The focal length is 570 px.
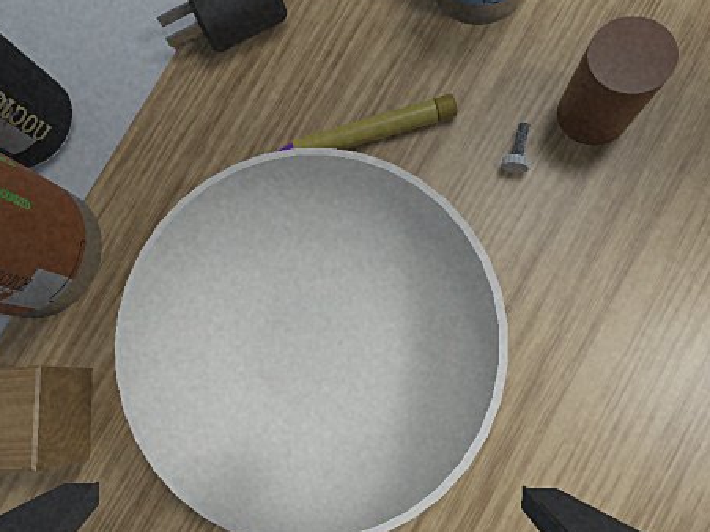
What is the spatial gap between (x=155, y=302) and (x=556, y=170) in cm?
18.6

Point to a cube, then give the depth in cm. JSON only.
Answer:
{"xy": [18, 419], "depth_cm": 22.3}

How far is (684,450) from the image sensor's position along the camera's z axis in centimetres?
23.8

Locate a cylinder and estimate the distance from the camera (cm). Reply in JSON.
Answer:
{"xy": [616, 79], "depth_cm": 22.3}

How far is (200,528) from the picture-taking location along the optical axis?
0.815ft

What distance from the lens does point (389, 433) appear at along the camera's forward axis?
0.783 feet

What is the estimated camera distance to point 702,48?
0.271 meters

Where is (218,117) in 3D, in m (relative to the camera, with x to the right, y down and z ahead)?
(-0.070, -0.075, 0.288)

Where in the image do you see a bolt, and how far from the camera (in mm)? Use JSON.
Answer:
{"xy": [518, 156], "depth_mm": 257}

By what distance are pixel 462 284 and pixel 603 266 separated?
69mm

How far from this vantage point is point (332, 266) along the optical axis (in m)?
0.262

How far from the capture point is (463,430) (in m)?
0.212

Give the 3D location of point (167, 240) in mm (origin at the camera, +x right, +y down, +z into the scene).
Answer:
(-78, -11, 232)

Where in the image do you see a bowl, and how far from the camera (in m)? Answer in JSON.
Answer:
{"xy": [312, 348], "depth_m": 0.256}

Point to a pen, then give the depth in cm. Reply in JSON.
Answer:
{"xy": [380, 125], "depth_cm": 26.8}

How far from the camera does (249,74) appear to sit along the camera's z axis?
0.291 meters

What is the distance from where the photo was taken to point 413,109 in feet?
0.877
